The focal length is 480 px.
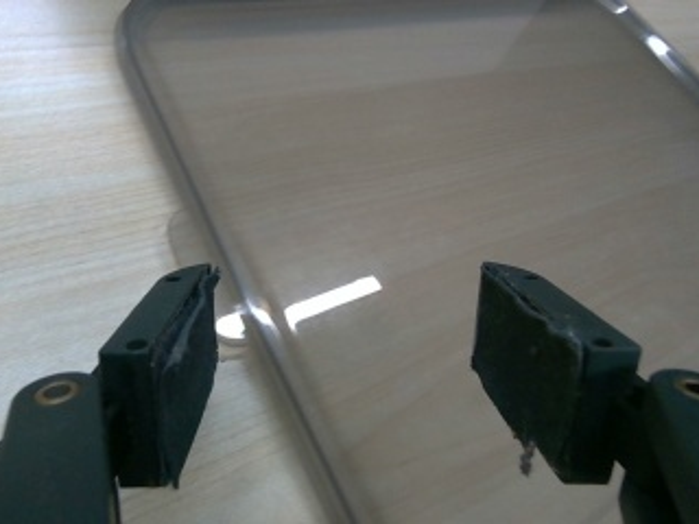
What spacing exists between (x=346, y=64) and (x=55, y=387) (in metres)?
0.178

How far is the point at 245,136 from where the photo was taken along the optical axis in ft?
0.540

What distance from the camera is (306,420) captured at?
0.127 meters

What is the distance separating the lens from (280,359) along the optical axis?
13.2cm

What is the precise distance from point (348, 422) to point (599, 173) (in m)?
0.180

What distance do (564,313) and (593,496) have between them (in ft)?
0.332

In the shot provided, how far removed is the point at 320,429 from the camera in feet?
0.417

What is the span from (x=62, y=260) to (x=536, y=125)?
211 mm

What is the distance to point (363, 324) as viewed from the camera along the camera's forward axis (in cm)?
14.7

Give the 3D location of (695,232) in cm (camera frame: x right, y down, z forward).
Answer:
(16.6, -1.4, 24.1)

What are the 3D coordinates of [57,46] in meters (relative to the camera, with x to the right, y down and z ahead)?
(-0.099, -0.073, 0.152)

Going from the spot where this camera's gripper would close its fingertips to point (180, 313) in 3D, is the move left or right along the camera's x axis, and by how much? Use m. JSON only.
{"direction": "left", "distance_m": 0.028}

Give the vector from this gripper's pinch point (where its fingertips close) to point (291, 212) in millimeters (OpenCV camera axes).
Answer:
(-19, -24, 43)

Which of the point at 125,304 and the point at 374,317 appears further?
the point at 374,317

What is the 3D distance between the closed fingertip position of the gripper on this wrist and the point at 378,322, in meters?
0.039

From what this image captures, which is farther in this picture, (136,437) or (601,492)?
(601,492)

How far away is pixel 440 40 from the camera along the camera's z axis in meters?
0.240

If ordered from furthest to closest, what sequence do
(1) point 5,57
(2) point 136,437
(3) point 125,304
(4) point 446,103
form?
(4) point 446,103 → (1) point 5,57 → (3) point 125,304 → (2) point 136,437

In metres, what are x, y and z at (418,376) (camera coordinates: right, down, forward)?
(0.021, 0.035, 0.146)

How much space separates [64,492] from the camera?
4.6 centimetres

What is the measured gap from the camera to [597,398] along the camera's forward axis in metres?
0.071

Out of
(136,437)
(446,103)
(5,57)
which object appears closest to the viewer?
(136,437)

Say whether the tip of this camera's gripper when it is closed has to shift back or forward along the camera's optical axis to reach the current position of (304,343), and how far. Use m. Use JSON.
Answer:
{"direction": "forward", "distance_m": 0.023}

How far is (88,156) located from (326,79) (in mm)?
99

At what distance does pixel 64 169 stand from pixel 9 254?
0.101 ft

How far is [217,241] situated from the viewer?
14.1 cm

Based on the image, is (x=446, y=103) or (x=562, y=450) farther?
(x=446, y=103)
